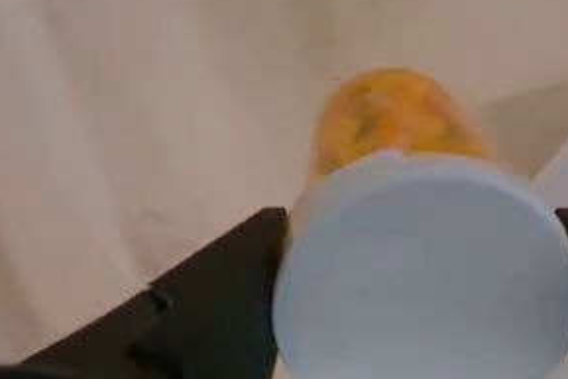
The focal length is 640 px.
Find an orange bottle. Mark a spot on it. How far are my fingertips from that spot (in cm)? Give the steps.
Where the fingertips would meet: at (427, 232), depth ≈ 10.9 cm
Orange bottle: at (417, 271), depth ≈ 9.5 cm
Ahead = object depth - fingertip depth = 9.5 - 10.9 = -1.4 cm
Right of the fingertips ≈ -0.3 cm
Down from the fingertips ≈ 0.4 cm
Distance = √(ahead² + right² + down²) = √((-1.4)² + (-0.3)² + 0.4²) = 1.5 cm
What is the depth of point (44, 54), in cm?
21.4
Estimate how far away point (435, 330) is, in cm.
9.7
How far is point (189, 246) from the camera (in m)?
0.245
